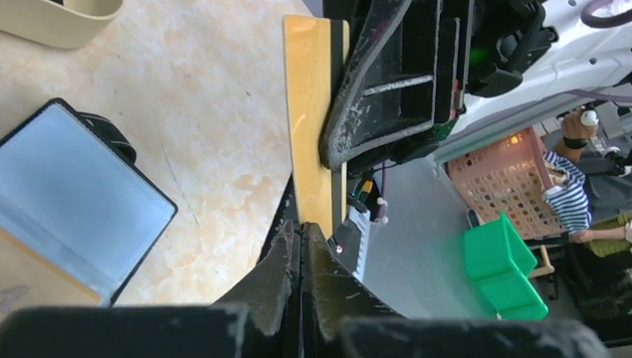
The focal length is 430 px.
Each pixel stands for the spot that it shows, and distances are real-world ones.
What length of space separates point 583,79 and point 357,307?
45.7 cm

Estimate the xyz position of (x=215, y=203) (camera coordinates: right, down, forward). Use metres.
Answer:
(-0.081, 0.020, 0.345)

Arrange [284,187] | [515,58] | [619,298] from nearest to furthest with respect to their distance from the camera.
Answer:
[515,58] → [284,187] → [619,298]

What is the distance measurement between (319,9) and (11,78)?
1.809 feet

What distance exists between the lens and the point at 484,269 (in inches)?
28.74

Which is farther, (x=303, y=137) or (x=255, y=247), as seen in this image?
(x=255, y=247)

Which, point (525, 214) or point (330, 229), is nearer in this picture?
point (330, 229)

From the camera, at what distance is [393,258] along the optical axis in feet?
1.805

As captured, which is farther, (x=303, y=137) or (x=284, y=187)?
(x=284, y=187)

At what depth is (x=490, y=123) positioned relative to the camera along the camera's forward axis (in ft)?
2.515

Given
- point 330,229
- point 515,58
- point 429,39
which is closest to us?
point 330,229

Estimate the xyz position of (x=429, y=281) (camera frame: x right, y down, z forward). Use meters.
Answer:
(0.159, 0.145, 0.610)

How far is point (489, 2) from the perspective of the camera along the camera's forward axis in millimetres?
277

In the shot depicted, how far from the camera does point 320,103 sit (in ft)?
0.515

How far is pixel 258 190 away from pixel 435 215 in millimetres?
430

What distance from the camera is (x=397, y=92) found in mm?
207

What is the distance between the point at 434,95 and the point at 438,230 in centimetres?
54.5

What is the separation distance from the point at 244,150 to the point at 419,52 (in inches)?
9.06

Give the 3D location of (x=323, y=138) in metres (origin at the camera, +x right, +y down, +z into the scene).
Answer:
(0.003, -0.015, 0.158)

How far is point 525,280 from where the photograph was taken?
712mm

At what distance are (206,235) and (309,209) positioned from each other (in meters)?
0.188

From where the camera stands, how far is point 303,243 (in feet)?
0.406

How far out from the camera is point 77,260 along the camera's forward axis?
0.229 m
